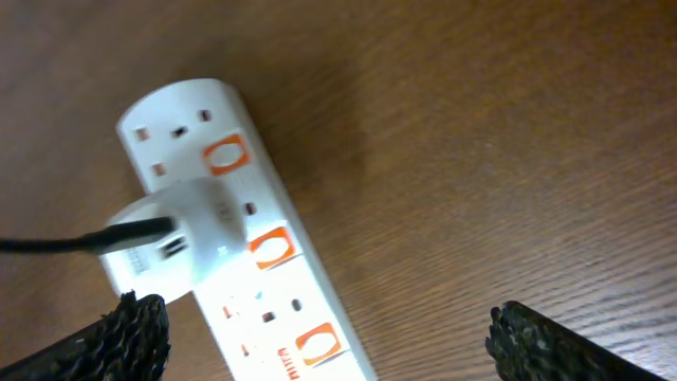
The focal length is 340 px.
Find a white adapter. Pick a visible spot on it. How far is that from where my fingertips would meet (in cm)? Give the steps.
Where the fingertips would meet: pixel (334, 315), depth ≈ 9.5 cm
White adapter: pixel (236, 255), depth ≈ 16.4 cm
Ahead = object depth − fingertip depth = 16.4 − 9.5 = 6.9 cm
Right of the fingertips ≈ -4.7 cm
Down from the fingertips ≈ -0.3 cm
Straight-line distance = √(ahead² + right² + down²) = √(6.9² + (-4.7)² + (-0.3)²) = 8.4 cm
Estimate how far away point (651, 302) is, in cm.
15.8
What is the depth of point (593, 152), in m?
0.161
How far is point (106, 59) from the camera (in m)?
0.230
